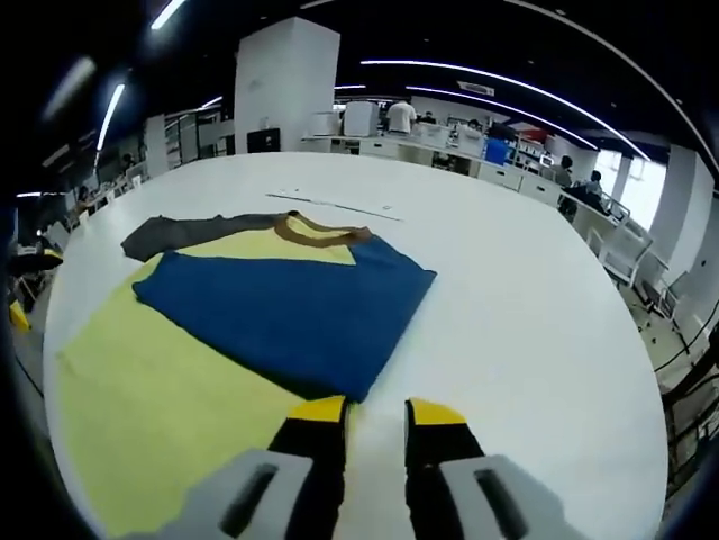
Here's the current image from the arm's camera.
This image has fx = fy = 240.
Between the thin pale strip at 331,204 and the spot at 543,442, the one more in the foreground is the spot at 543,442.
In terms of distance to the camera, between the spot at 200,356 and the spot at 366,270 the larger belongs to the spot at 366,270.
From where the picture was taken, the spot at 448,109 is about 179.9 in away.
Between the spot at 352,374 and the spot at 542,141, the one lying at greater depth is the spot at 542,141.
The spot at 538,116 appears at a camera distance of 143.8 in.
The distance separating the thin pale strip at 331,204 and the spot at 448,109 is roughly 252.8 in.
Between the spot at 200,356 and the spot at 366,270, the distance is 6.6 in.
